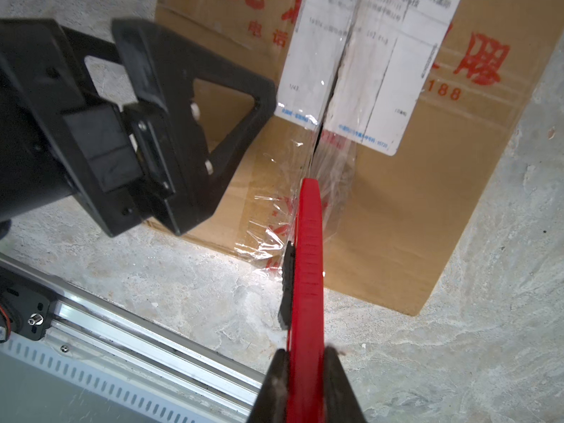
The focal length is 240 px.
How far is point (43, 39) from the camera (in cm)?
6.6
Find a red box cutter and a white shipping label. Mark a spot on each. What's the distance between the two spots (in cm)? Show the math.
Red box cutter: pixel (306, 392), depth ≈ 6.8 cm
White shipping label: pixel (401, 24), depth ≈ 12.5 cm
Difference across the image ≈ 15.1 cm
Depth difference = 12.5 − 6.8 = 5.7 cm
Distance = √(difference across the image² + depth difference²) = √(15.1² + 5.7²) = 16.1 cm
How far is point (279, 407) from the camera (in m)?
0.063
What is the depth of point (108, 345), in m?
0.324
